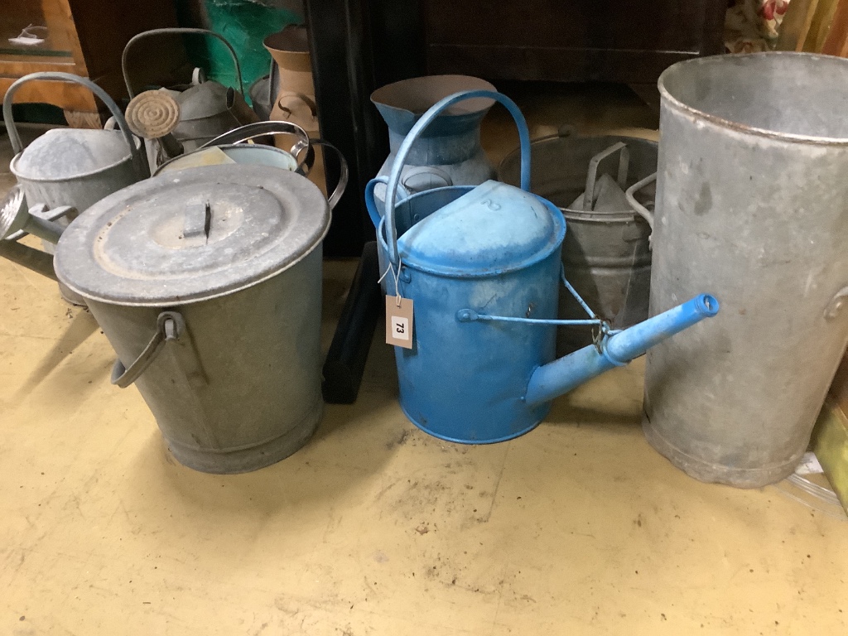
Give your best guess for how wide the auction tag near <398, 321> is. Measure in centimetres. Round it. 3 cm.
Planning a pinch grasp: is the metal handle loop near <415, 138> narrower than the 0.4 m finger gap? Yes.
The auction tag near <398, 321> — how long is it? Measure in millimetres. 64 mm.
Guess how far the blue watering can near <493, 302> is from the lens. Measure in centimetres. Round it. 114 cm.
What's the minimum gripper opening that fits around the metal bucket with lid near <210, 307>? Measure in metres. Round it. 0.27 m.
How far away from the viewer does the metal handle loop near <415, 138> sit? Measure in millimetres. 1094 mm.
